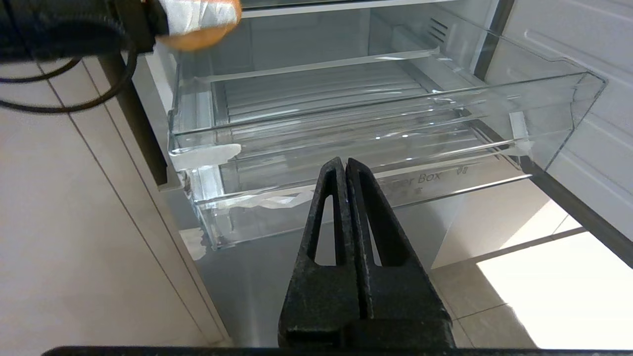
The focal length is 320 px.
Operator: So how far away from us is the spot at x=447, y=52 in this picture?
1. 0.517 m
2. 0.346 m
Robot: 1.
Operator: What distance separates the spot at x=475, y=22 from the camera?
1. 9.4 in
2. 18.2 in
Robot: 2.
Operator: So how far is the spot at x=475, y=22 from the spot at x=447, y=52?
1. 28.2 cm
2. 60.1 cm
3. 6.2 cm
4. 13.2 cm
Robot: 3.
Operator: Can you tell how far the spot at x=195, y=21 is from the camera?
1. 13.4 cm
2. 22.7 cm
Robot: 2.
